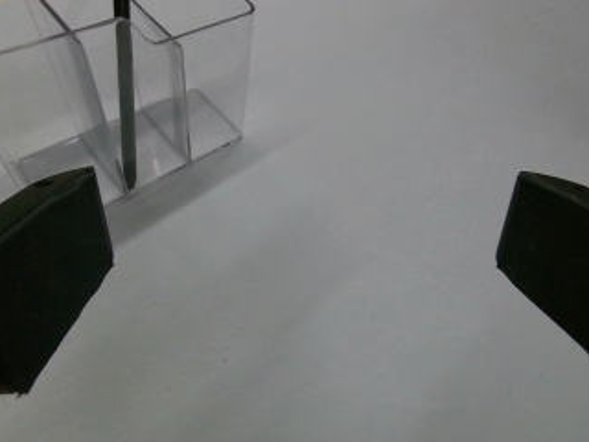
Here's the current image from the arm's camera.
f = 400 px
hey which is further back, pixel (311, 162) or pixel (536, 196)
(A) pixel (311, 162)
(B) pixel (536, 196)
A

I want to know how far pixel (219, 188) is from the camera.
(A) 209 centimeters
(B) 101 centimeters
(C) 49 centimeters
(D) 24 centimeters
D

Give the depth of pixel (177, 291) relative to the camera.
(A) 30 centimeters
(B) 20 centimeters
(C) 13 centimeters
B

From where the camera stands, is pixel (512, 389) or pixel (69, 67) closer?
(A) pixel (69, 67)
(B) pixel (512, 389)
A

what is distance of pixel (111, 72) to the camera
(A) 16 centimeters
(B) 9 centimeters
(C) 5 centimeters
A

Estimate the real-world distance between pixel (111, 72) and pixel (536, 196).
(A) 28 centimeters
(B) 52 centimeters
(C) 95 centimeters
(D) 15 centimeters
D

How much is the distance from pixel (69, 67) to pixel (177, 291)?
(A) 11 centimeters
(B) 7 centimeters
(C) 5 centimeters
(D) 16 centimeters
A

